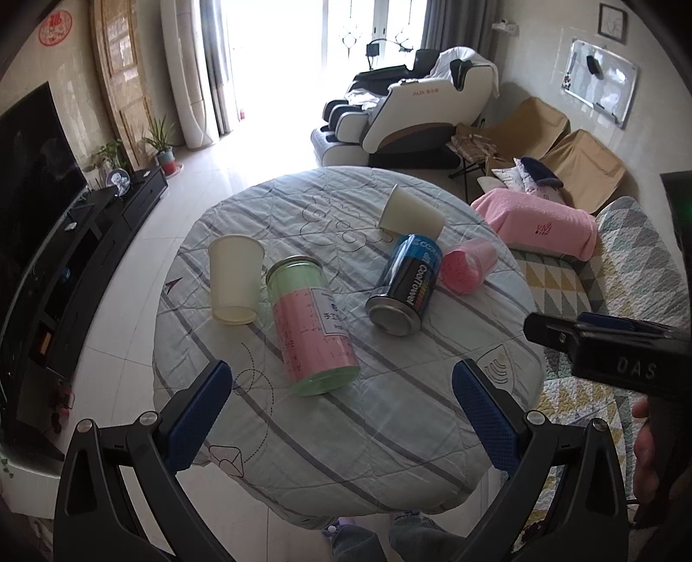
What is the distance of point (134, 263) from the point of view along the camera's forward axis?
125.2cm

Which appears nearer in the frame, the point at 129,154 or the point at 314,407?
the point at 314,407

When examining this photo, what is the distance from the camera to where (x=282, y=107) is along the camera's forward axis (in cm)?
258.3

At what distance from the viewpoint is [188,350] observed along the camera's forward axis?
273 millimetres

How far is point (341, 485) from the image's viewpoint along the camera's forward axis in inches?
7.93

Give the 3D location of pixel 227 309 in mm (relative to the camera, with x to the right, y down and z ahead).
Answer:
(-118, 26, 264)

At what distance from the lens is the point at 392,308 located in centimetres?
26.2

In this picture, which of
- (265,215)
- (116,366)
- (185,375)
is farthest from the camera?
(116,366)

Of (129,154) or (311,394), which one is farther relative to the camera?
(129,154)

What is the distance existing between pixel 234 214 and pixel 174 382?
0.28 metres

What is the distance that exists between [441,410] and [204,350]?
0.891 feet

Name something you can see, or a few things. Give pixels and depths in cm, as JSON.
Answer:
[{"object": "massage chair", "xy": [411, 117], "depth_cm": 144.6}, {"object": "pink cup", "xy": [467, 266], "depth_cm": 30.7}, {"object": "white paper cup", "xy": [235, 279], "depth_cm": 27.3}, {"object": "blue-black CoolTowel can", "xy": [405, 285], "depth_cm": 26.6}, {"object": "round table", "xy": [389, 415], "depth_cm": 24.4}, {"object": "pink-green jar", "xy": [309, 324], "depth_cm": 23.5}]

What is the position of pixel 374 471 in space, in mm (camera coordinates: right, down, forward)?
(33, 180, 209)

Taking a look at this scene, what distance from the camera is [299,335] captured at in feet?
0.76

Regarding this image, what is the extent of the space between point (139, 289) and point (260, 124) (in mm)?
2170

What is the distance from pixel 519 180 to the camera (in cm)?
107.5

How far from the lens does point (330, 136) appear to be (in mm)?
1724

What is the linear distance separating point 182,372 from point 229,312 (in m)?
0.10
